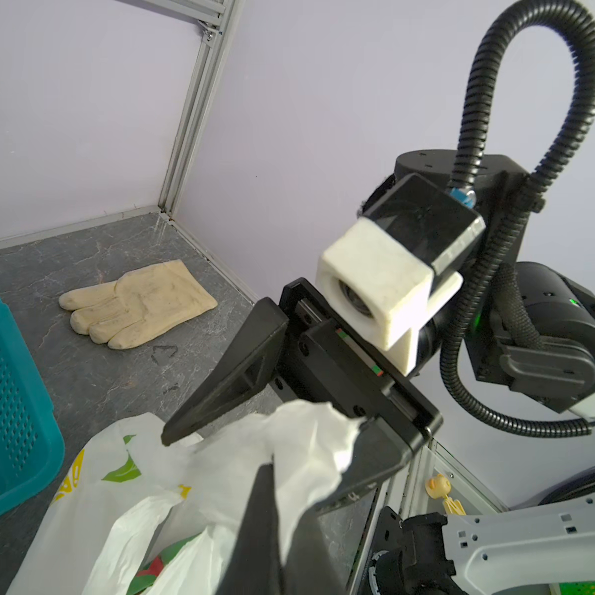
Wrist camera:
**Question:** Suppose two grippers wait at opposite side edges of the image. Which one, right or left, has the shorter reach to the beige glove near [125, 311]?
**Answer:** left

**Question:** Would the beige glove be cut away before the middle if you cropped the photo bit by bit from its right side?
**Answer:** no

